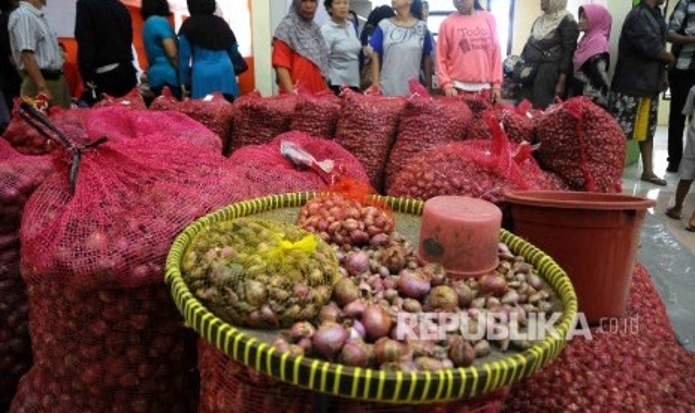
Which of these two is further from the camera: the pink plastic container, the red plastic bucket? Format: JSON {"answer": "red plastic bucket"}
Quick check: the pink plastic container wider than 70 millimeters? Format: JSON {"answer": true}
